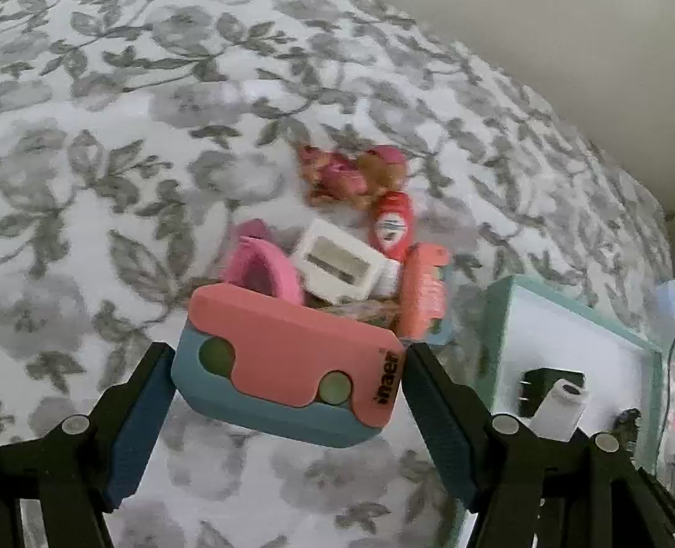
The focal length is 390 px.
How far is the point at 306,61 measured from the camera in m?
0.308

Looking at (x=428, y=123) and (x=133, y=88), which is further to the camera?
(x=428, y=123)

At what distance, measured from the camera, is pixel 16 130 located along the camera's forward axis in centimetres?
19.8

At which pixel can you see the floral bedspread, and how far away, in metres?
(7, 195), 0.187 metres

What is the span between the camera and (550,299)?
0.291 meters

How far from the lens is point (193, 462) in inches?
7.42

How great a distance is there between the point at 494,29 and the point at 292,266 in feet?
1.465

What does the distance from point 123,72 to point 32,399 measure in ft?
0.846

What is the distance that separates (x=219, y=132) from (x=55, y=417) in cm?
22.3

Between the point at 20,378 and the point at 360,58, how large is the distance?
38.6 cm

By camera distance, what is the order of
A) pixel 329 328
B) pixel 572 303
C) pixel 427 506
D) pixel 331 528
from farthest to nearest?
1. pixel 572 303
2. pixel 427 506
3. pixel 331 528
4. pixel 329 328

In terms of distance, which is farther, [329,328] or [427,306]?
[427,306]

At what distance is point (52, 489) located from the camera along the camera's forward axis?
1.92 inches

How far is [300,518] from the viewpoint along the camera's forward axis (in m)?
0.198

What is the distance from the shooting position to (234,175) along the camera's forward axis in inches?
9.89

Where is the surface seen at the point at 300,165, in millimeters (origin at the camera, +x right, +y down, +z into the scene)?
(-26, -79, 271)

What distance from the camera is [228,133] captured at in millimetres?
259

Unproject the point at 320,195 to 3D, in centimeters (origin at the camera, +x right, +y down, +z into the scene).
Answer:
(-1.2, -5.4, 26.1)
